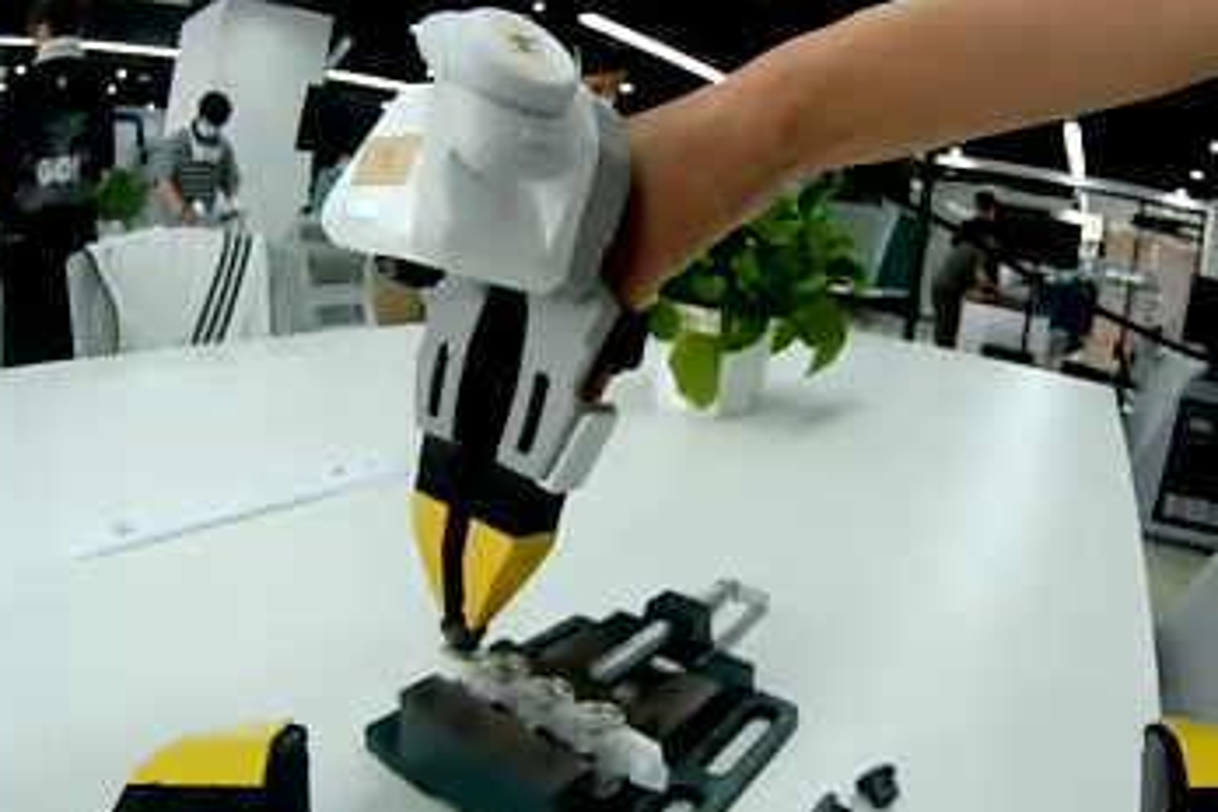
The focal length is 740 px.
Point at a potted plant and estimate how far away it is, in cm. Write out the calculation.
Pixel: (750, 302)
Edge pixels: (669, 356), (854, 255)
Apparent size = √((854 − 669)² + (356 − 255)²) = 211 px
Physical size ≈ 25.3 cm
Depth = focal length × physical size / apparent size = 740 × 25.3 / 211 = 88.7 cm
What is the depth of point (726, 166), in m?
0.23
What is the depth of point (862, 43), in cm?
22.2
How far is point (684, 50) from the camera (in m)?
5.39
